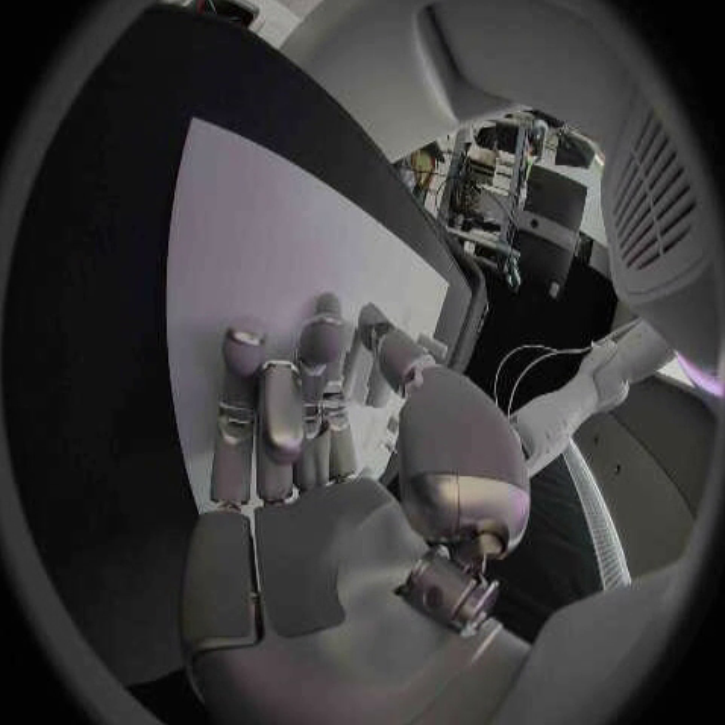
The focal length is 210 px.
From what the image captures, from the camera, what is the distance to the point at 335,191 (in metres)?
0.105

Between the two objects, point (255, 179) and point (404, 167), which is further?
point (404, 167)

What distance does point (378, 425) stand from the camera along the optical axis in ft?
0.965

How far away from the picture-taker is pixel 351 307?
0.494 feet

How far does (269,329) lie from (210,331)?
3.3 centimetres

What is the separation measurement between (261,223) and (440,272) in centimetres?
28.4

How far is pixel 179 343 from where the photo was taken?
0.224 feet

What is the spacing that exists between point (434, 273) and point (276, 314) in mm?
232

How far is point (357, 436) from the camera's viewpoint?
0.806 feet

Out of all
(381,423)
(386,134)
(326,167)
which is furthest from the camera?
(381,423)

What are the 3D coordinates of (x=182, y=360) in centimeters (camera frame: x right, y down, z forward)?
(-8.3, -0.1, 7.1)

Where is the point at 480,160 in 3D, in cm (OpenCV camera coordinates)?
(69.7, -94.8, 85.0)

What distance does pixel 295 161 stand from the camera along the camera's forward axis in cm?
7.9

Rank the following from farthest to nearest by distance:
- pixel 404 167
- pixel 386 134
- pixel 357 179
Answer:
1. pixel 404 167
2. pixel 386 134
3. pixel 357 179

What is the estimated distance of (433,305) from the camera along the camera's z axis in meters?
0.301

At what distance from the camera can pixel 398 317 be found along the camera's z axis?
0.705 ft

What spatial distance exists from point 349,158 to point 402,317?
14.7 centimetres

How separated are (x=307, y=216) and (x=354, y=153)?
0.050 meters

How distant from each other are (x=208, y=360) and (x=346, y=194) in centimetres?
11.1

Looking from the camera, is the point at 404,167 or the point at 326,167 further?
the point at 404,167

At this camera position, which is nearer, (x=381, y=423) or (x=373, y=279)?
(x=373, y=279)

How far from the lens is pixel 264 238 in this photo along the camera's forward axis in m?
0.084

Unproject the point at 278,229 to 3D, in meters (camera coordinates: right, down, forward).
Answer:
(-0.042, -0.053, 0.088)
